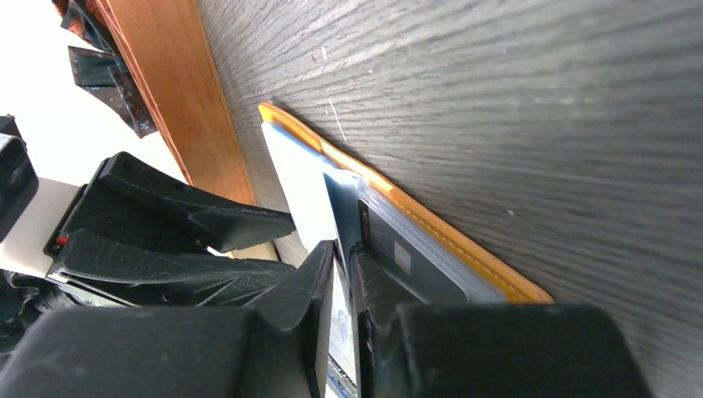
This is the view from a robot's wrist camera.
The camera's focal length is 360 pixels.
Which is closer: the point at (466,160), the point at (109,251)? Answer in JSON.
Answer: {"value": "point at (466,160)"}
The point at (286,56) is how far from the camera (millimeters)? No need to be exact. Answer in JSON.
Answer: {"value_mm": 149}
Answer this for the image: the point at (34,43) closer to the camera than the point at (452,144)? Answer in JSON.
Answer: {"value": false}
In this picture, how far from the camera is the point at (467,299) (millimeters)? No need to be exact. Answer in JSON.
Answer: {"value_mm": 103}
